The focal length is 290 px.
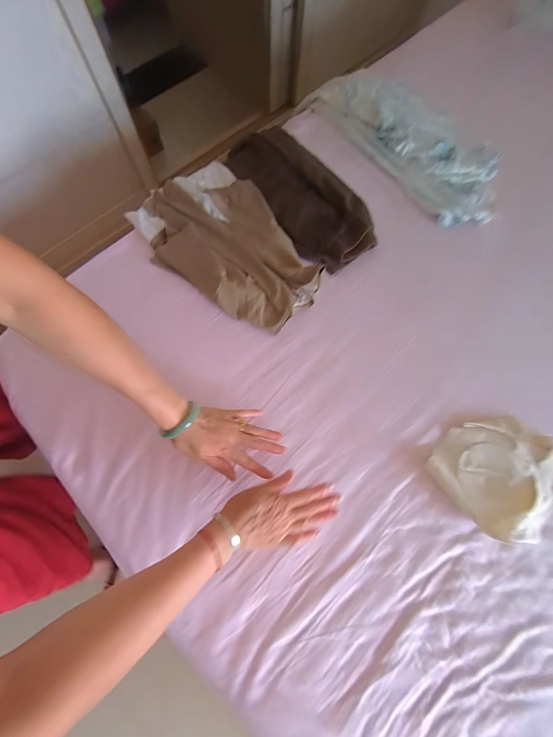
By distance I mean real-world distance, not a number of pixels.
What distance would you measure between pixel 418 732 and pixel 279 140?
1087mm

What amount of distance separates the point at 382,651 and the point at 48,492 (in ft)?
2.371

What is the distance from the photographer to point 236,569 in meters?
0.452

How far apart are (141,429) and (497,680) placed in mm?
669

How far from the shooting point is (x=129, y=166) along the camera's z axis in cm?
89.2

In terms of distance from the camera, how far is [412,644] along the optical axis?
1.432ft

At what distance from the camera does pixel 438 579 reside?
46.0cm

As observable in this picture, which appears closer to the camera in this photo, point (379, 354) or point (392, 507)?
point (392, 507)

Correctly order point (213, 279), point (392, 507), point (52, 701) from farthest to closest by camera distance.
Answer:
point (213, 279) → point (392, 507) → point (52, 701)

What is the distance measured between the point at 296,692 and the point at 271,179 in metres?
0.895

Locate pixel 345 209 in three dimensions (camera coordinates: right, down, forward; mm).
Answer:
(141, -326, 598)

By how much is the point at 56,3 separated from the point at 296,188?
0.569 meters

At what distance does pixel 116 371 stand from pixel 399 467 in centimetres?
46.2

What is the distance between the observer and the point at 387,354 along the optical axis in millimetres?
590

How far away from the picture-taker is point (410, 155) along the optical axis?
2.180ft

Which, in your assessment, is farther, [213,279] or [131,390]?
[213,279]

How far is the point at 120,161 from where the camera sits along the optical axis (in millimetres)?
862

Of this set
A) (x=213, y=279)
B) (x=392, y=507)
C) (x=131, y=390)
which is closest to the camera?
(x=131, y=390)

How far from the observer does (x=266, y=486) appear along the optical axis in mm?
411

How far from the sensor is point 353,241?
1.914 ft

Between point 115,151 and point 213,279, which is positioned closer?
point 213,279

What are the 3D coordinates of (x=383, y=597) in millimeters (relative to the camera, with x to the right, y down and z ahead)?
(166, 354, 450)

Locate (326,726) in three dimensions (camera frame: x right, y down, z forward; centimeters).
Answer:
(6.9, 49.5, 40.3)
